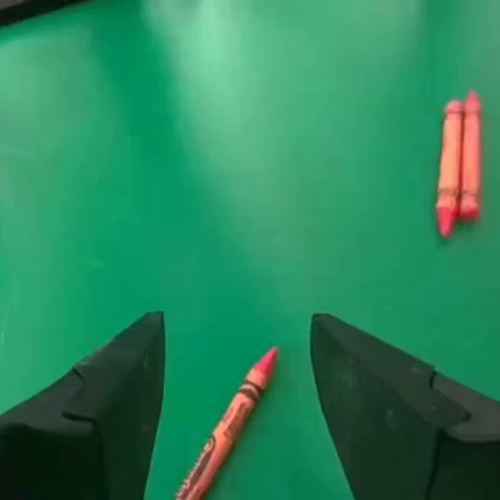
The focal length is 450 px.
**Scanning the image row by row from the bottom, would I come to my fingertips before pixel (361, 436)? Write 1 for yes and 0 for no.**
0

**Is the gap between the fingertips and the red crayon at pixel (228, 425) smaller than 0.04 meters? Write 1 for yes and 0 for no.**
0

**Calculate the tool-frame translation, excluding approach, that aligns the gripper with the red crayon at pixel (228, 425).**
0.002 meters to the right, then 0.070 meters down

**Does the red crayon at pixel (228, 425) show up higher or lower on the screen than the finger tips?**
lower

